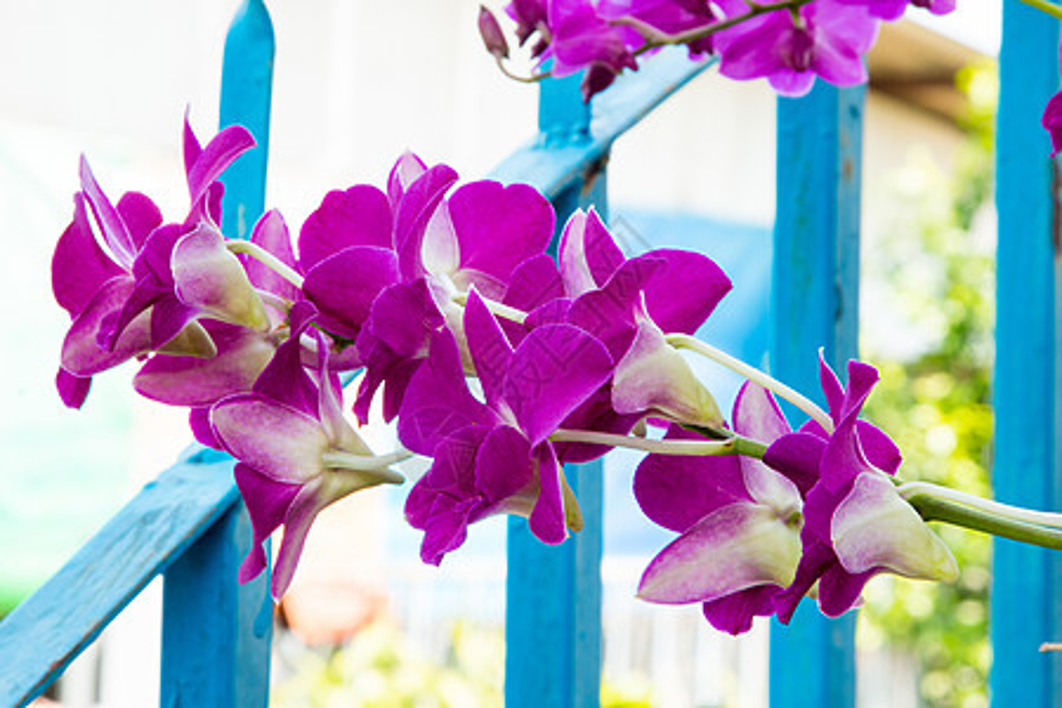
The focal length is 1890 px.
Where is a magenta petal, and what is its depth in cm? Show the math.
Location: (206, 371)
Endpoints: (140, 392), (274, 345)
Apparent span = sqrt((274 - 140)^2 + (392 - 345)^2) = 142 px
True span ≈ 4.4 cm
Depth = focal length * true span / apparent span = 1890 * 4.4 / 142 = 58.6 cm
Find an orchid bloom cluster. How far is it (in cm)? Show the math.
Location: (484, 383)
Endpoints: (60, 248), (1051, 532)
Apparent span = sqrt((1051 - 60)^2 + (532 - 248)^2) = 1031 px
True span ≈ 30.2 cm
Depth = focal length * true span / apparent span = 1890 * 30.2 / 1031 = 55.4 cm
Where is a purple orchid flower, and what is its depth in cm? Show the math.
Location: (293, 449)
Endpoints: (277, 598), (303, 303)
Apparent span = sqrt((303 - 277)^2 + (598 - 303)^2) = 296 px
True span ≈ 8.8 cm
Depth = focal length * true span / apparent span = 1890 * 8.8 / 296 = 56.2 cm
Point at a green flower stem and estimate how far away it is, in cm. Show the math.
Location: (664, 444)
Endpoints: (551, 435), (765, 449)
Apparent span = sqrt((765 - 551)^2 + (449 - 435)^2) = 214 px
True span ≈ 5.9 cm
Depth = focal length * true span / apparent span = 1890 * 5.9 / 214 = 52.1 cm
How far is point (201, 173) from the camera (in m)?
0.577
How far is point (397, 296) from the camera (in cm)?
53.8
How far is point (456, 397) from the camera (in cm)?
53.1
